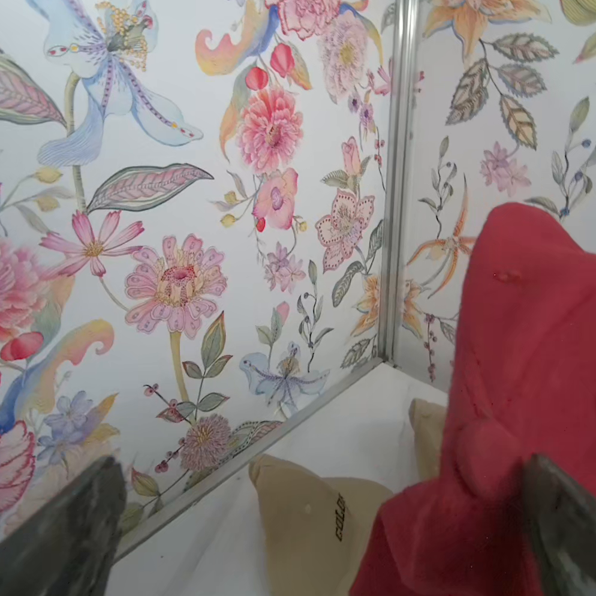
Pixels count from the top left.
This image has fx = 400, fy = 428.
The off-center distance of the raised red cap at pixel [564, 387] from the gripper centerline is 0.071 m right.
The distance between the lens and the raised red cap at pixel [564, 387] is 0.120 m.
